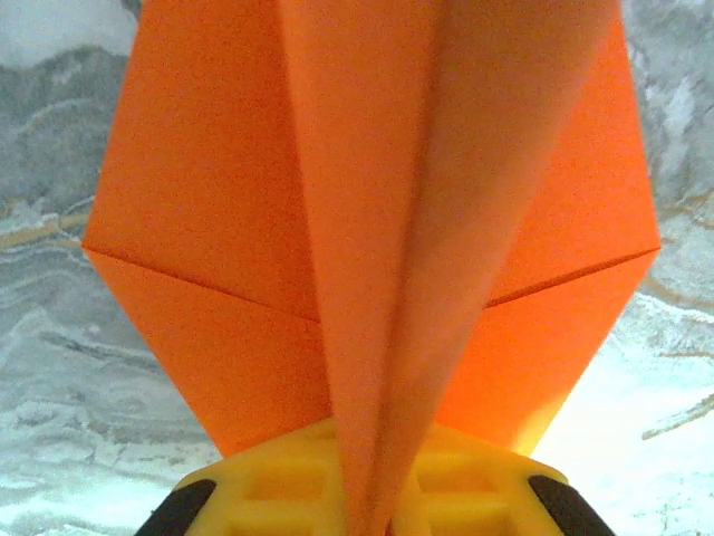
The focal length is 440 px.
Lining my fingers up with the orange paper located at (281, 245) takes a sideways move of 1.5cm to the left.
